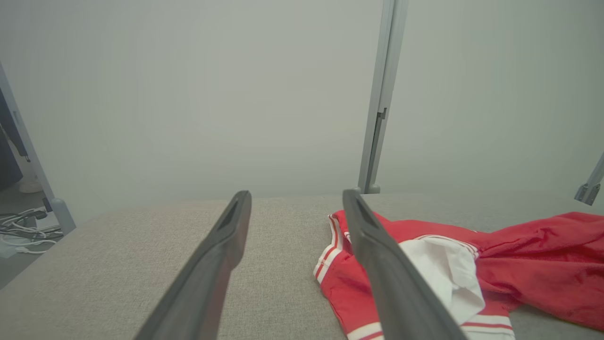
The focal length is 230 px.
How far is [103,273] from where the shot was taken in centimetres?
27.7

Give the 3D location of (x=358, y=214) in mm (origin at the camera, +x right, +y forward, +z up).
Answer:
(21, 88, -13)

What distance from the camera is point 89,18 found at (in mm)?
518

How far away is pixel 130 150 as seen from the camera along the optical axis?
2.180ft

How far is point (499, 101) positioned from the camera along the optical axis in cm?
73.4

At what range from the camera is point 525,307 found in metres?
0.23

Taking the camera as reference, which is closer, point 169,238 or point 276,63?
point 169,238

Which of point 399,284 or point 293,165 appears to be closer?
point 399,284

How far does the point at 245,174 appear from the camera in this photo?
29.13 inches

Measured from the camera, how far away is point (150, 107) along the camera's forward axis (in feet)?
2.04

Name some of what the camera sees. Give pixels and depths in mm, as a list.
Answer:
- garment [471,264]: 233 mm

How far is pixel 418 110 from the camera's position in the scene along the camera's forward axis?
2.374 feet

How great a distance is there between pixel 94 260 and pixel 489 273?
47.8 cm

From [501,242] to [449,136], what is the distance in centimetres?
62.2

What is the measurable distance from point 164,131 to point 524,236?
0.79 metres

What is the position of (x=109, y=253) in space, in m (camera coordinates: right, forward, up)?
(-0.267, 0.312, -0.100)

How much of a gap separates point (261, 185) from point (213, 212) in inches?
13.56

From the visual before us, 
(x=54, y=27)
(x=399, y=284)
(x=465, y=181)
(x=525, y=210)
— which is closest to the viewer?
(x=399, y=284)
